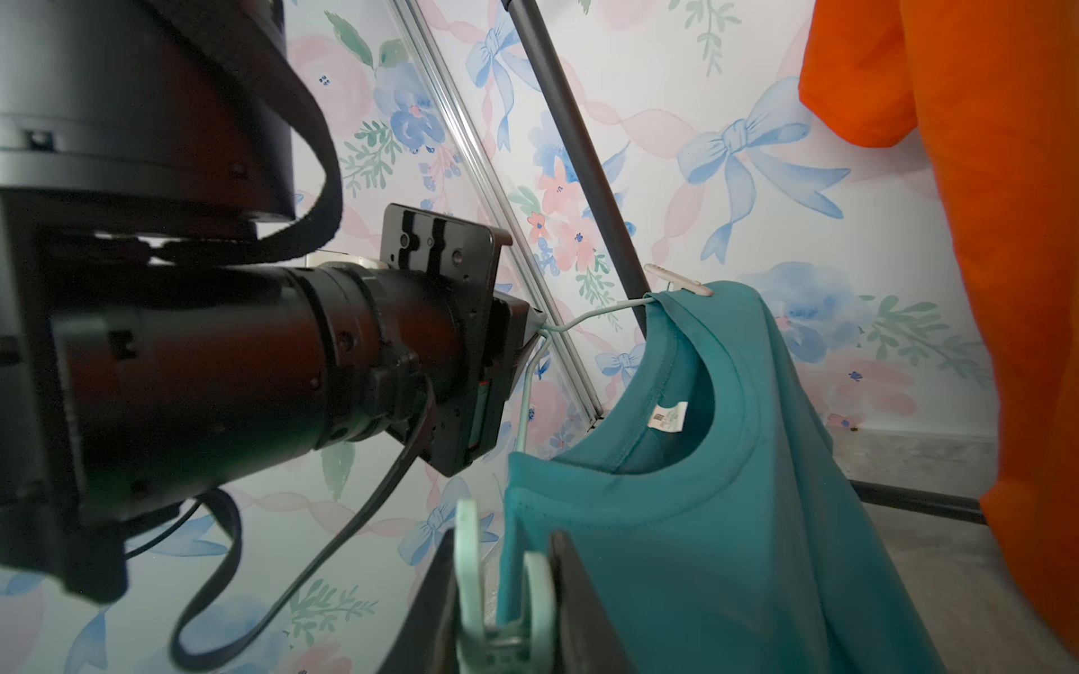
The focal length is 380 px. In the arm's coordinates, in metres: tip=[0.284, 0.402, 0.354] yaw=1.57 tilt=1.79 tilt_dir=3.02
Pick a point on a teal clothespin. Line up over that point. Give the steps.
Teal clothespin: at (511, 649)
Spot straight below the gripper: (518, 552)
Error right in the image ~ -0.001 m
Error up in the image ~ -0.023 m
Image right, in the arm's axes = (cos(yaw), sin(yaw)) = (cos(1.57), sin(1.57)) = (0.001, 1.000)
Image up, in the arm's axes = (-sin(yaw), cos(yaw)) = (-1.000, 0.001)
Move = error right * image right + error up * image up = -0.001 * (0.001, 1.000) + (-0.023) * (-1.000, 0.001) = (0.023, -0.001) m
Goal = tip + move = (0.284, 0.402) + (0.023, -0.001) = (0.307, 0.401) m
Length of the move = sqrt(0.023**2 + (-0.001)**2) = 0.023 m
Lined up already (within 0.02 m)? 0.023 >= 0.02, so no
